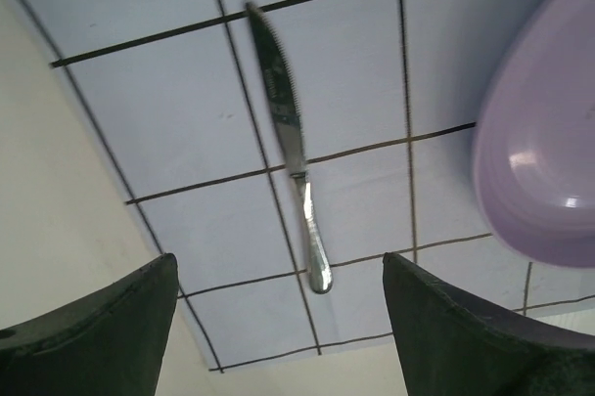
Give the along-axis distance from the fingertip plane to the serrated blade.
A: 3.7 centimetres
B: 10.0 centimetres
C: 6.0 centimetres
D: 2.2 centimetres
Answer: B
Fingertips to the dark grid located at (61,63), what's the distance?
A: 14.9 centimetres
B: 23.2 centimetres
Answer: A
